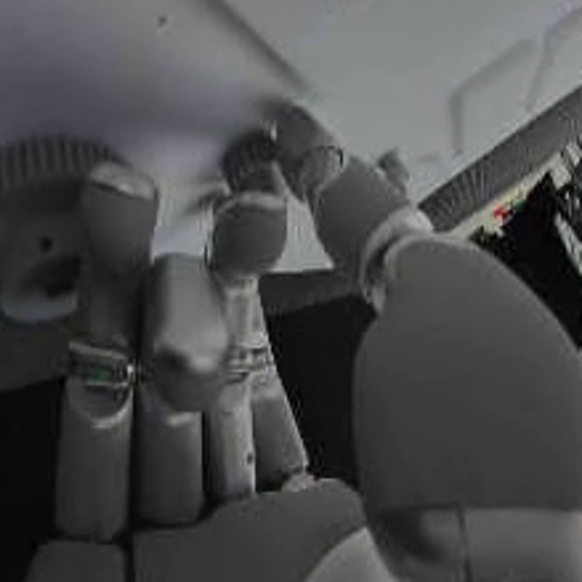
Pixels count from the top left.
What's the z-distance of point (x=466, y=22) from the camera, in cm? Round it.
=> Roughly 10 cm
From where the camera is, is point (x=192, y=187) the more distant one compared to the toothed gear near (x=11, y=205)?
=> Yes
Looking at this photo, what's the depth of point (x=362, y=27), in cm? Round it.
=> Roughly 8 cm
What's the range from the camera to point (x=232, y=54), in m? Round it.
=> Roughly 0.09 m
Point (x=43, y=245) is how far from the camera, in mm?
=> Roughly 87 mm
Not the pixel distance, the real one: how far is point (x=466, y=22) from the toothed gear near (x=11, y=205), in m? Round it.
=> Roughly 0.14 m
